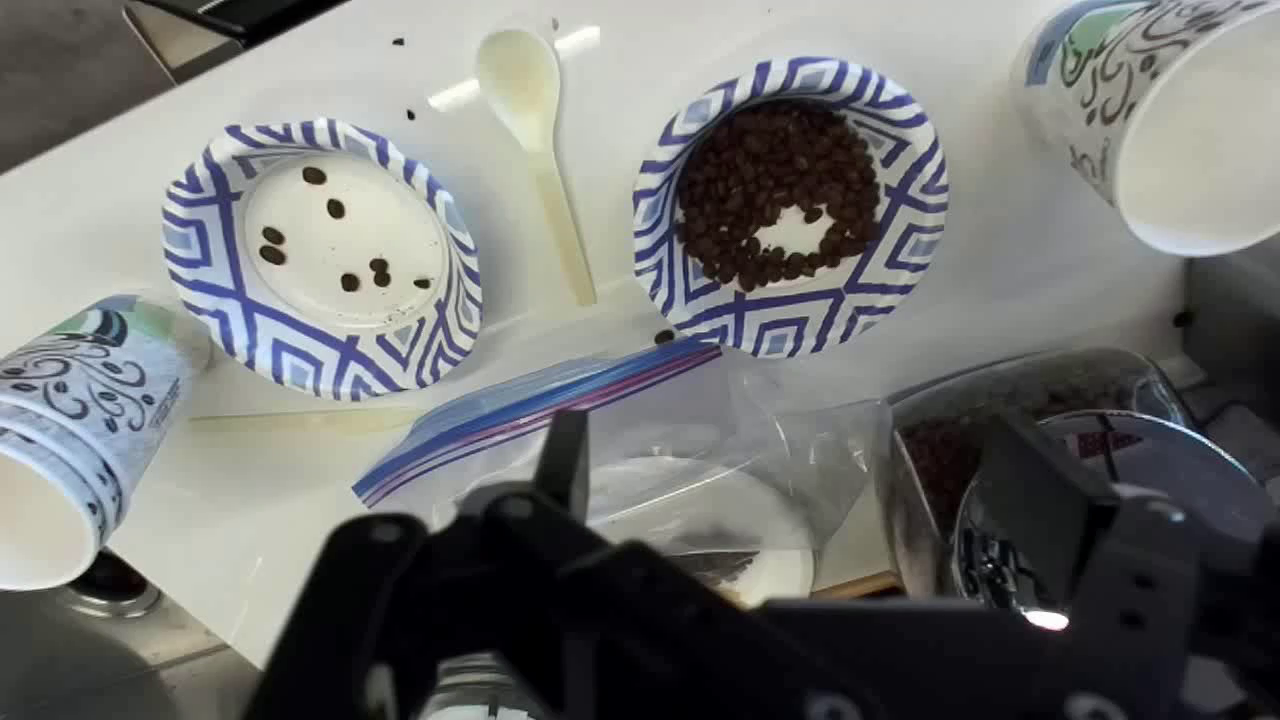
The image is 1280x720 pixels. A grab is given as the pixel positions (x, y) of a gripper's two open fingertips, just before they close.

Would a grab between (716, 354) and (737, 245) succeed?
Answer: No

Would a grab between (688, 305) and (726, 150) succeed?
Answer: No

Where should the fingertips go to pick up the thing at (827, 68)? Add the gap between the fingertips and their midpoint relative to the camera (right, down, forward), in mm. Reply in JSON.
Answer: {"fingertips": [[620, 235], [790, 230]], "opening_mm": 87, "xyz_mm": [31, -67, 375]}

